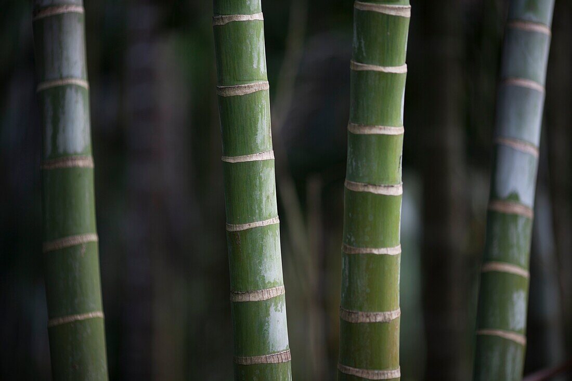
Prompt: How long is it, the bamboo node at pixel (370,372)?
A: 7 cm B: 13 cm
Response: A

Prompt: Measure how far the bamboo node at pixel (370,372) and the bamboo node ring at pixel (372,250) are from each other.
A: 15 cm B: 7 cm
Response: A

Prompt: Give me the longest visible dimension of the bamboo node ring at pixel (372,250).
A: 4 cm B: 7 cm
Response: B

